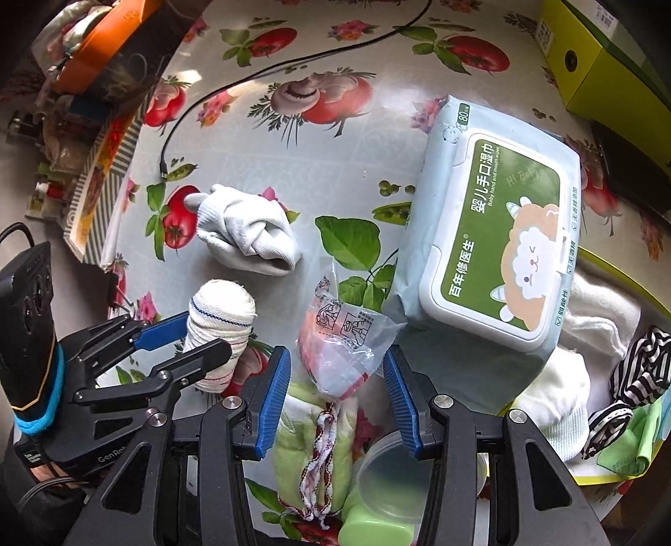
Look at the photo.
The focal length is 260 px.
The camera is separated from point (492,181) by 0.09 m.
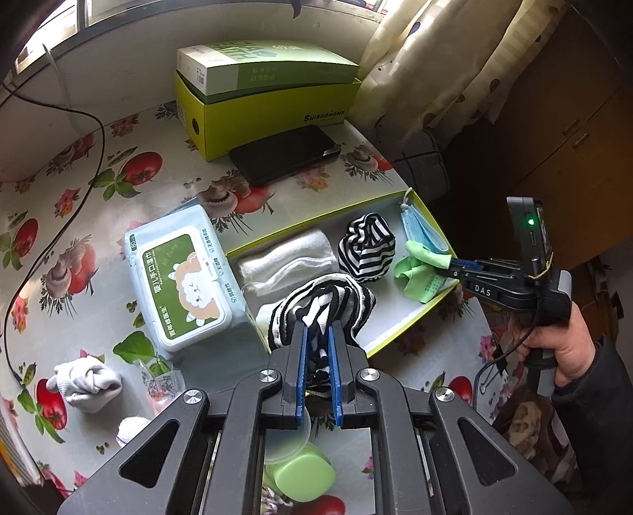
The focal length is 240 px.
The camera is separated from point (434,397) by 0.06 m.
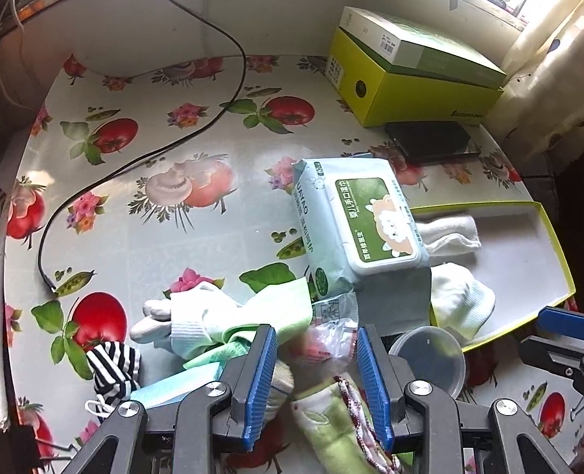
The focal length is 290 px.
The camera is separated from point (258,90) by 0.40 m.
